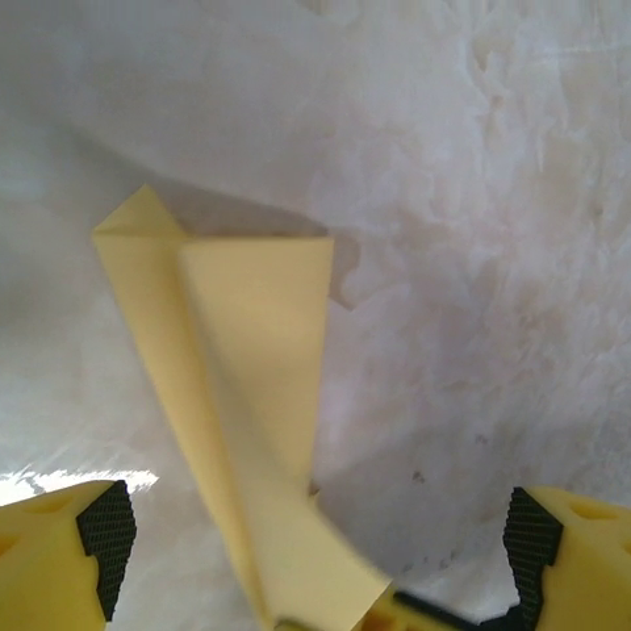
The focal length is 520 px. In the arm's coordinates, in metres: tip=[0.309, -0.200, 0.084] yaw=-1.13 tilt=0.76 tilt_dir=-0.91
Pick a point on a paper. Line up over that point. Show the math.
Paper: at (224, 314)
Spot straight below the gripper: (148, 387)
Offset right in the image ≈ 0.022 m
Offset up in the image ≈ 0.017 m
Image right, in the arm's axes = (cos(yaw), sin(yaw)) = (cos(-1.13), sin(-1.13)) = (0.427, -0.904)
Image up, in the arm's axes = (-sin(yaw), cos(yaw)) = (0.904, 0.427)
Move = offset right × image right + offset up × image up = 0.022 × (0.427, -0.904) + 0.017 × (0.904, 0.427) = (0.025, -0.013) m
Target = tip + move = (0.309, -0.200) + (0.025, -0.013) = (0.334, -0.213) m
Distance to move = √(0.025² + (-0.013)²) = 0.028 m
Already lined up (within 0.02 m)? 0.028 ≥ 0.02, so no
